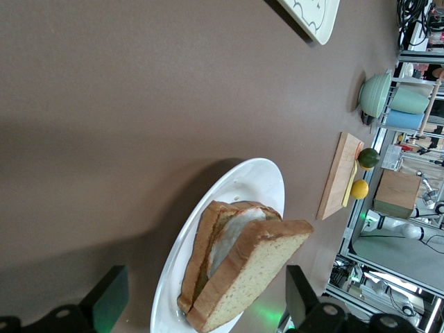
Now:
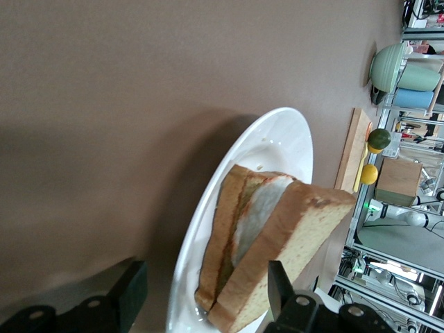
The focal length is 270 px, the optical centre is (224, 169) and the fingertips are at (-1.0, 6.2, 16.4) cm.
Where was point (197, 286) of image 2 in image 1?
[179, 293]
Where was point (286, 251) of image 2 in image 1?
[246, 271]
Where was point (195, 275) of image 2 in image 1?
[178, 284]
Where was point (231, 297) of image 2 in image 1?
[203, 304]
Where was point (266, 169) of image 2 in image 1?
[242, 199]
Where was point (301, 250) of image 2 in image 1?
[262, 269]
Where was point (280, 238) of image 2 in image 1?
[239, 262]
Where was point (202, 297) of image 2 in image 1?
[183, 302]
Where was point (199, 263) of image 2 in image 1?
[181, 276]
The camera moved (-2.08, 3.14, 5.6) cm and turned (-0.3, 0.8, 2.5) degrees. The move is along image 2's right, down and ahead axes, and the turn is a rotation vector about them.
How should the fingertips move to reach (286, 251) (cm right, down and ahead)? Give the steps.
In image 1: (246, 271)
Lens distortion: small
With the camera's turn undone = (246, 271) rotated by (0.3, -0.8, -2.5) degrees = (247, 268)
Parallax in x = 247 - 286 = -39 px
Pixels from centre = 247 - 224 = 23 px
Depth = (focal length * move right - pixels from centre * move ahead) / parallax = (270 * (-2.08) - 23 * 5.6) / (-39) = (-561.6 - 128.8) / (-39) = -690.4 / (-39) = 17.7 cm
Right of the camera = (x - centre x) * depth / focal length = (286 - 224) * 17.7 / 270 = 4.1 cm
Down from the camera = (y - centre y) * depth / focal length = (251 - 169) * 17.7 / 270 = 5.4 cm
From the fingertips = (right, down, depth) - fingertips = (4.1, 5.4, 17.7) - (-1.0, 6.2, 16.4) = (5.1, -0.8, 1.3) cm
Is that point where the fingertips would close? no
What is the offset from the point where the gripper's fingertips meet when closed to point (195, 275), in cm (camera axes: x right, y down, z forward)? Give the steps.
In image 1: (178, 284)
Lens distortion: small
With the camera's turn undone = (178, 284) rotated by (0.3, -0.8, -2.5) degrees = (179, 285)
Parallax in x = 179 - 195 = -16 px
Pixels from centre = 179 - 224 = -45 px
Depth = (focal length * move right - pixels from centre * move ahead) / parallax = (270 * (-2.08) - (-45) * 5.6) / (-16) = (-561.6 - (-252)) / (-16) = -309.6 / (-16) = 19.4 cm
Right of the camera = (x - centre x) * depth / focal length = (195 - 224) * 19.4 / 270 = -2.1 cm
Down from the camera = (y - centre y) * depth / focal length = (275 - 169) * 19.4 / 270 = 7.6 cm
From the fingertips = (right, down, depth) - fingertips = (-2.1, 7.6, 19.4) - (-1.0, 6.2, 16.4) = (-1.1, 1.4, 3.0) cm
Is that point where the fingertips would close? no
